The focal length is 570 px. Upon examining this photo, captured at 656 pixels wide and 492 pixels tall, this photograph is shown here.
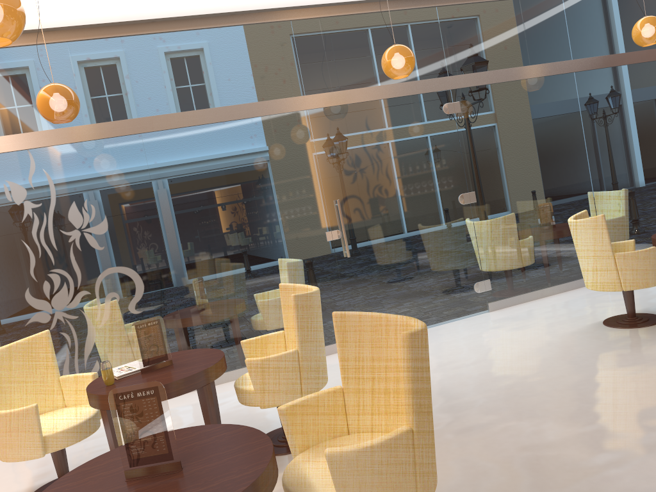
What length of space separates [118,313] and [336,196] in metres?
2.40

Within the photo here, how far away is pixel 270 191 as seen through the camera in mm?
5657

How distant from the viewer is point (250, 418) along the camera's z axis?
4.42 m

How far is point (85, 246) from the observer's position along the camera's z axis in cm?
518

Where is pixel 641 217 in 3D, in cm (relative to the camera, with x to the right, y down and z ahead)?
(384, -35, 695)

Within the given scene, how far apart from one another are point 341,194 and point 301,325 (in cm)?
258

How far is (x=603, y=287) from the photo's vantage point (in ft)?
15.9

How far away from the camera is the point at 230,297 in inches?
219

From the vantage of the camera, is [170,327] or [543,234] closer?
[170,327]

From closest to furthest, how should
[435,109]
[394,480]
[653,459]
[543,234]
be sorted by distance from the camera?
[394,480] → [653,459] → [435,109] → [543,234]

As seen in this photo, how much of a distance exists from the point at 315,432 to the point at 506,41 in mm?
5353

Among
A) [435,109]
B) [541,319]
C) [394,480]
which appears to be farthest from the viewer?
[435,109]

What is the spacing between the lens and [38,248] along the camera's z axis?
507 centimetres

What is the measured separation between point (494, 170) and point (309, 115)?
7.20 ft

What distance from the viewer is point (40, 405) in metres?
3.96

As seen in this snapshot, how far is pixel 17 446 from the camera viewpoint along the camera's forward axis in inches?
134

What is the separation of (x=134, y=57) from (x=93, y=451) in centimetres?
345

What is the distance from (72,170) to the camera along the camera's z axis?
5.14 metres

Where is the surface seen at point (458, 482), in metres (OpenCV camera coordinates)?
(0.67, 1.21, 2.90)

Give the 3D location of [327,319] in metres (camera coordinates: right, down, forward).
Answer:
(0.00, 0.76, 5.84)

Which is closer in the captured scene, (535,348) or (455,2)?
(535,348)

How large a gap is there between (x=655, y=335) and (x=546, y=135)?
282 cm

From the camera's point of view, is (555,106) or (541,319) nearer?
(541,319)
